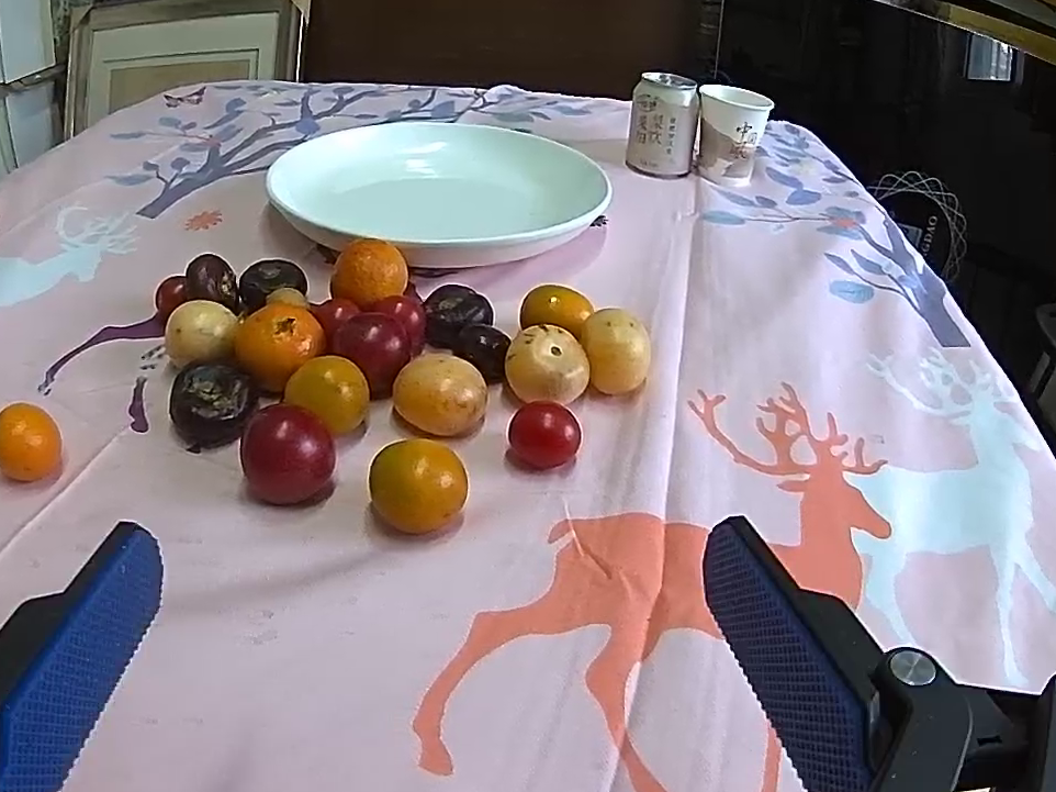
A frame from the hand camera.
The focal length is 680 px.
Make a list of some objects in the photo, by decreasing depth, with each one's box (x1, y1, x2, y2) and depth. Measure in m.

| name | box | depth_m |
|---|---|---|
| beverage can | [625, 72, 699, 178] | 0.570 |
| white paper cup | [698, 85, 774, 186] | 0.544 |
| white oval plate | [267, 122, 611, 268] | 0.527 |
| orange citrus fruit | [330, 239, 408, 308] | 0.365 |
| red tomato | [364, 294, 426, 354] | 0.355 |
| pale yellow fruit | [165, 300, 239, 367] | 0.327 |
| red tomato | [330, 312, 412, 399] | 0.321 |
| pale yellow fruit | [580, 308, 652, 395] | 0.321 |
| orange citrus fruit | [234, 303, 326, 393] | 0.319 |
| pale yellow fruit | [505, 325, 591, 404] | 0.314 |
| pale yellow fruit | [392, 354, 488, 437] | 0.301 |
| red tomato | [507, 402, 582, 470] | 0.286 |
| red tomato | [239, 404, 335, 504] | 0.260 |
| orange citrus fruit | [369, 438, 469, 535] | 0.250 |

